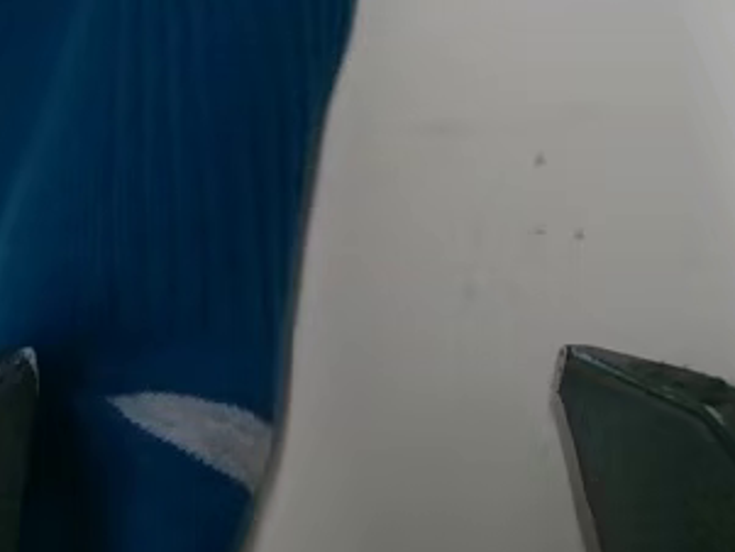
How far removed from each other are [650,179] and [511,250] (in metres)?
0.018

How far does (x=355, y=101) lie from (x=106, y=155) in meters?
0.037

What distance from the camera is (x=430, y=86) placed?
5.19 inches

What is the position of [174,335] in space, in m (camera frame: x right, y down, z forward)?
(-0.021, 0.006, 0.102)

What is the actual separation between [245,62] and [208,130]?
11 mm

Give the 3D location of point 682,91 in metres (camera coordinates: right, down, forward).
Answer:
(0.037, -0.022, 0.123)

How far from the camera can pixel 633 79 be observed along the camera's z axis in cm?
12.5

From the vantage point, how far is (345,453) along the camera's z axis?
0.111 m

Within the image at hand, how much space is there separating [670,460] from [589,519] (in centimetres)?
2.4

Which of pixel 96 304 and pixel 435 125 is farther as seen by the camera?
pixel 435 125

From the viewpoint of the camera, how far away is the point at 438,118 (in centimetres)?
12.9

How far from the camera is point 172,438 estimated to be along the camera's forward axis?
0.321 feet

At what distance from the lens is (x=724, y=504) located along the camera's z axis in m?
0.072

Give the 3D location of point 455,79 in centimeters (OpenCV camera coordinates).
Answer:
(1.1, -2.6, 13.1)

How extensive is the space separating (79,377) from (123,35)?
0.152ft

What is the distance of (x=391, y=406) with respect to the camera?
0.112 m

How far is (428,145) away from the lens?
128 millimetres

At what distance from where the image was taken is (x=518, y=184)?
0.122m

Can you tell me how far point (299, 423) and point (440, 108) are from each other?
0.152 ft
